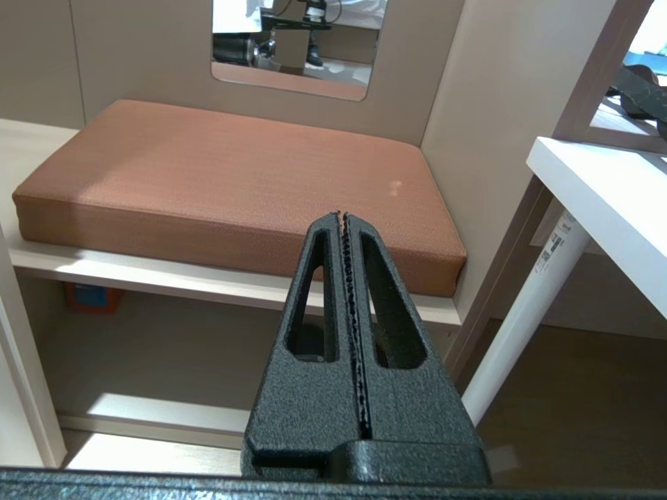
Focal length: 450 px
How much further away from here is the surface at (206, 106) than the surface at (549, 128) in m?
0.447 m.

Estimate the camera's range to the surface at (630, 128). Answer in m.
0.550 m.

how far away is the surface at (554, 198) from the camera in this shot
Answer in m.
0.576 m.

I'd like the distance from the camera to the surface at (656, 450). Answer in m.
1.099 m.

